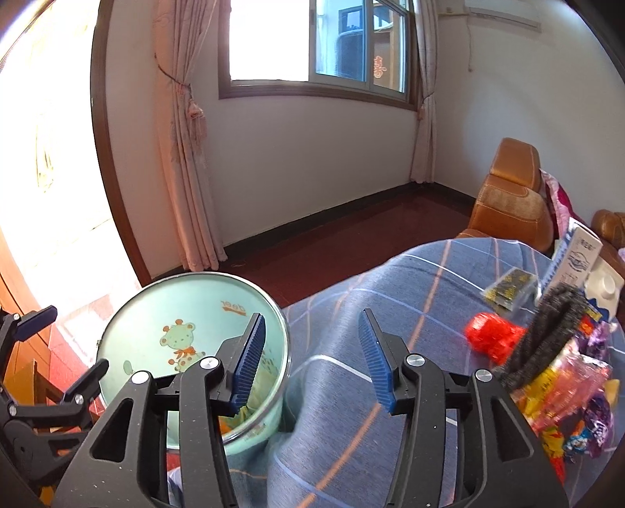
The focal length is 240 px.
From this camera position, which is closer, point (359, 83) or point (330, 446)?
point (330, 446)

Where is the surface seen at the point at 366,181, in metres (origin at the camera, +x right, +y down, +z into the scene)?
(0.459, -0.594, 1.810)

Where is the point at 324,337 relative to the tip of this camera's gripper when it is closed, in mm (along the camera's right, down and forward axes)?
(13, 39, 88)

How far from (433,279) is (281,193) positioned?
119.0cm

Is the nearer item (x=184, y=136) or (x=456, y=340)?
(x=456, y=340)

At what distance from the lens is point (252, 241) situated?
134.3 centimetres

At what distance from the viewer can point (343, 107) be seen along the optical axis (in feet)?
4.336

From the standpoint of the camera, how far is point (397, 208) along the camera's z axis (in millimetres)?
2021

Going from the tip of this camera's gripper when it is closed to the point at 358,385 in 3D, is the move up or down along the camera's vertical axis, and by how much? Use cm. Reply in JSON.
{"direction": "down", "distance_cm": 6.1}

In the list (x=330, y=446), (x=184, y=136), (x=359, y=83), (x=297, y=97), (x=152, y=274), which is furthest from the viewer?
(x=359, y=83)

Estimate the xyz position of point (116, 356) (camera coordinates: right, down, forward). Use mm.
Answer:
(-228, 119, 200)

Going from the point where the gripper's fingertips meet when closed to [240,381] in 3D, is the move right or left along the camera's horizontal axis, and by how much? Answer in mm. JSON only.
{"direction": "left", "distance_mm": 24}

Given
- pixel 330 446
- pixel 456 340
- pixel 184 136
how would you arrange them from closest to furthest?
pixel 330 446 < pixel 456 340 < pixel 184 136

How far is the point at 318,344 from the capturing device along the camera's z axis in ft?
0.707

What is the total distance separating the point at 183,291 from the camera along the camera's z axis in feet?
0.950

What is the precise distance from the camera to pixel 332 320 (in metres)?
0.236

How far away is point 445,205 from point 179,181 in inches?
90.05

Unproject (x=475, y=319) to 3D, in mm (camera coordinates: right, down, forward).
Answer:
(154, 58, 179)

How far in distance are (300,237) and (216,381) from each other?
1518mm

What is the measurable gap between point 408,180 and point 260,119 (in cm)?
176.4

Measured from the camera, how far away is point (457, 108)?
1704 mm

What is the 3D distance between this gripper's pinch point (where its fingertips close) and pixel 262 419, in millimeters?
97

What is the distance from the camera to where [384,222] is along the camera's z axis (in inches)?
70.22

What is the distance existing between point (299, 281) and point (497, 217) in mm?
1009

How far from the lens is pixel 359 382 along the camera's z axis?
0.535 ft

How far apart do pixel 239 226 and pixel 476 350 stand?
122.5 centimetres

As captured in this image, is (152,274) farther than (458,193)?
No
